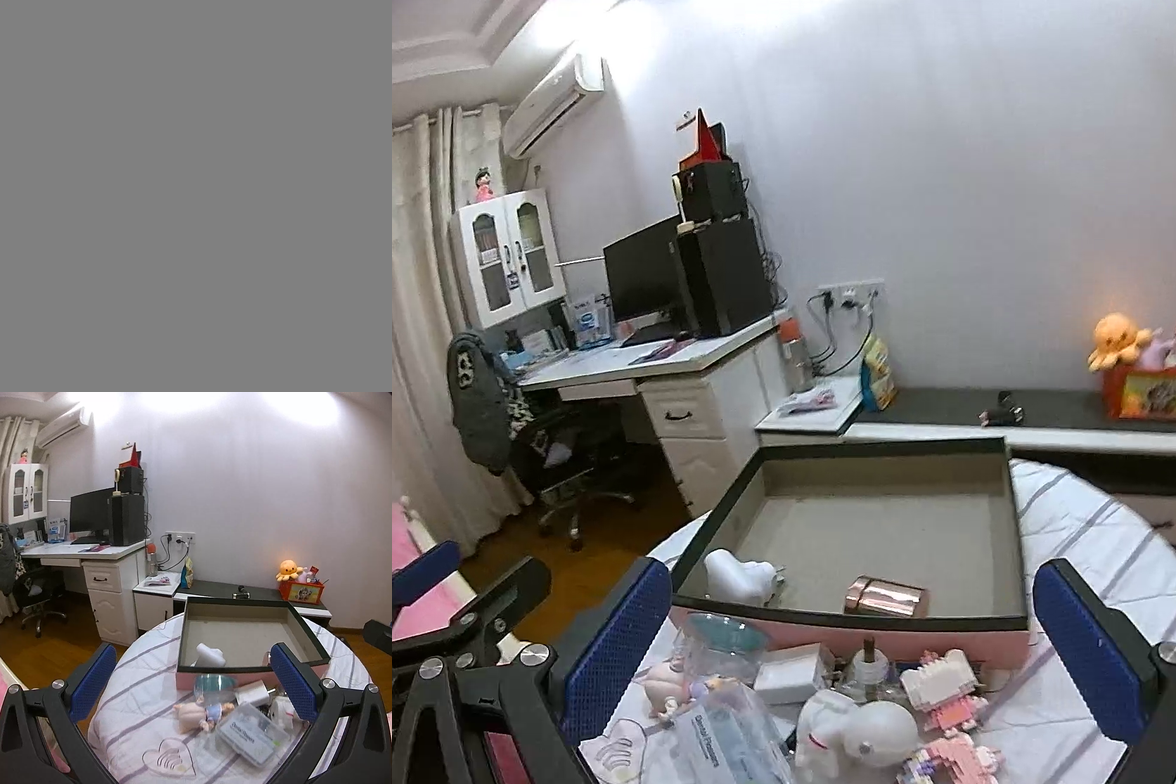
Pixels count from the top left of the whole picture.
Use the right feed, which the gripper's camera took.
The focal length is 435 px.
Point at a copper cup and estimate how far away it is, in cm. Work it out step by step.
Location: (886, 596)
Opposite edges: (845, 593), (928, 599)
Span in the image = √((928 - 845)² + (599 - 593)²) = 83 px
Actual span ≈ 5.8 cm
Depth = focal length × actual span / span in the image = 435 × 5.8 / 83 = 30.4 cm
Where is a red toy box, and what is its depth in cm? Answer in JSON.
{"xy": [1157, 391], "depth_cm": 99.9}
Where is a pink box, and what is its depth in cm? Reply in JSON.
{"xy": [851, 637], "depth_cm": 27.1}
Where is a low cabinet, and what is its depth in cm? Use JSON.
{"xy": [1055, 430], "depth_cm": 110.3}
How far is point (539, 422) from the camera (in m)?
1.477
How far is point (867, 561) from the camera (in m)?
0.383
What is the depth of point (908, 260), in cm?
131.9
